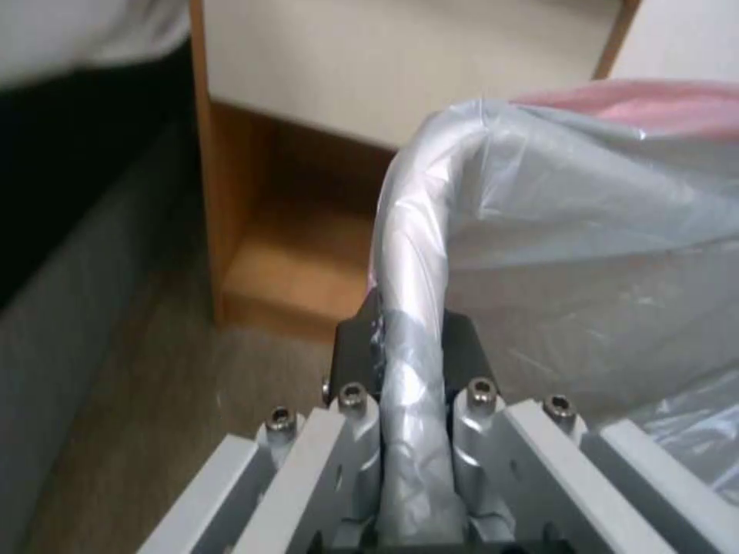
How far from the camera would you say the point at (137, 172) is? around 49.5 centimetres
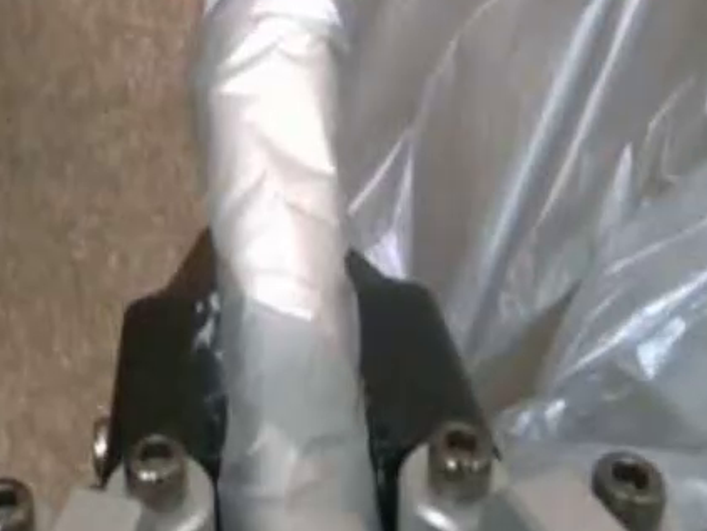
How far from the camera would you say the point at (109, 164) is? around 42.0 centimetres
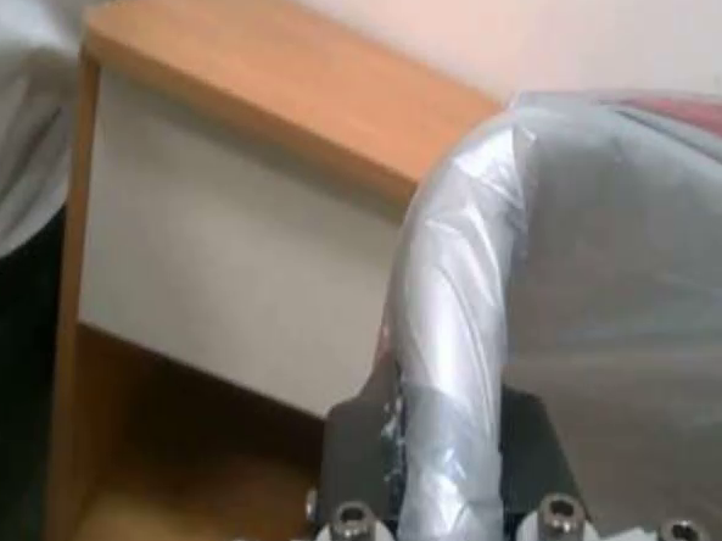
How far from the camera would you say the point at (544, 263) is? around 13.8 centimetres
